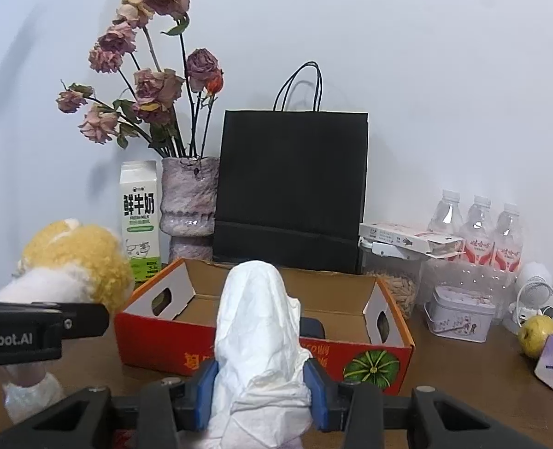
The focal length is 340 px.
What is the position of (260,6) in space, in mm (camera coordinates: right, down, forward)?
(-27, -471, 625)

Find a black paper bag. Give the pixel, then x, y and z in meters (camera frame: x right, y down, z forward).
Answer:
[292, 188], at (0.026, -0.058, 0.552)

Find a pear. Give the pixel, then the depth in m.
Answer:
(537, 329), 0.388 m

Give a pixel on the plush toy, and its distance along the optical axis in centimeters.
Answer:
(75, 271), 16.1 centimeters

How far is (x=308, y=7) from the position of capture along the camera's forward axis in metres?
0.597

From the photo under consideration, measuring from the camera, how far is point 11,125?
927 mm

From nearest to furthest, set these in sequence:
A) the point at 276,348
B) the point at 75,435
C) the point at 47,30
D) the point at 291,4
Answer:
the point at 75,435
the point at 276,348
the point at 291,4
the point at 47,30

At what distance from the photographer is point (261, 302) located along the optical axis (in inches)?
5.94

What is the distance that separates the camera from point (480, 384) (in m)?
0.345

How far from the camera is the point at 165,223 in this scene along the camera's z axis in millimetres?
616

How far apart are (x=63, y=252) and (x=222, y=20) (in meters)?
0.675

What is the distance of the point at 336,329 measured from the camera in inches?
19.00

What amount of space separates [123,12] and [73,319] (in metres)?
0.561

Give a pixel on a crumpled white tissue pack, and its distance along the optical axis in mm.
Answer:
(257,345), 127 mm

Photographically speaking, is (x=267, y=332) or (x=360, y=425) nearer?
(x=360, y=425)

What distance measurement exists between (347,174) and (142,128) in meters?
0.416

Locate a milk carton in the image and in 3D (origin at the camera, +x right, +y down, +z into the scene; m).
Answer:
(140, 225), at (-0.251, -0.003, 0.605)

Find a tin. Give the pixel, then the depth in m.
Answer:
(461, 317), 0.461 m

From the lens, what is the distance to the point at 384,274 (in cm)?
53.8

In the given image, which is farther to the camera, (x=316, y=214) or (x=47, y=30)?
(x=47, y=30)

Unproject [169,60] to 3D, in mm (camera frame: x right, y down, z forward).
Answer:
(-237, -391, 706)

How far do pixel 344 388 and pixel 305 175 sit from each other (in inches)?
18.37

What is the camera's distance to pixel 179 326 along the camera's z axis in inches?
12.81
